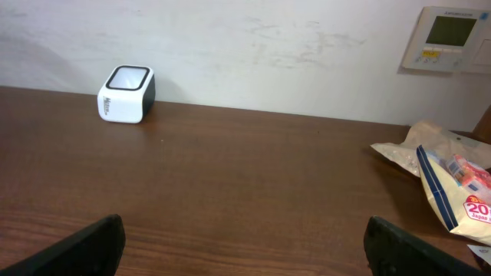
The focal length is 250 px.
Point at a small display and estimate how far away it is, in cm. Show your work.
Pixel: (450, 31)
Opposite edges: (431, 29), (470, 32)
Size in the image = √((470 − 431)² + (32 − 29)²) = 39 px
Real size ≈ 7.5 cm
Distance from the camera = focal length × real size / size in the image = 250 × 7.5 / 39 = 48.1 cm
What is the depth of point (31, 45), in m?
0.589
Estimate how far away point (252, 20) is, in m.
0.542
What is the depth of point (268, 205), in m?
0.344
